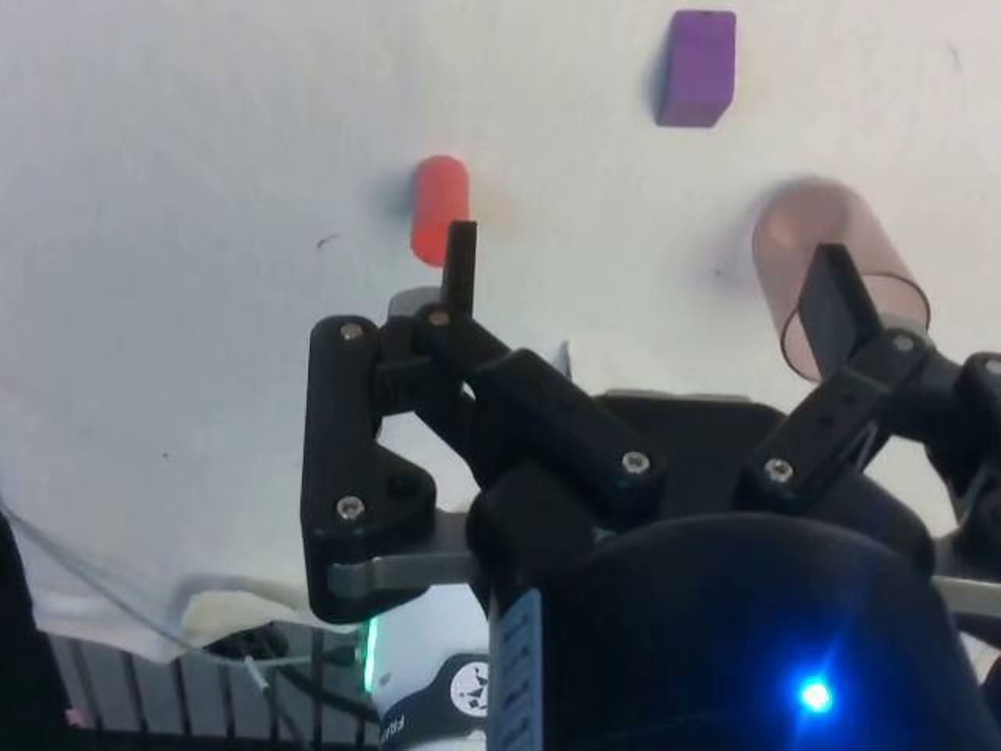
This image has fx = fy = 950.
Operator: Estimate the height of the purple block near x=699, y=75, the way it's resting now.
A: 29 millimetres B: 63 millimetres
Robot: A
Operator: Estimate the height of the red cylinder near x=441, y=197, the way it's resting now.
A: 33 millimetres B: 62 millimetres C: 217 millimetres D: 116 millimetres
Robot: B
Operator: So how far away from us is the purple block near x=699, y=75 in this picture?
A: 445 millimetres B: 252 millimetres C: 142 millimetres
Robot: A
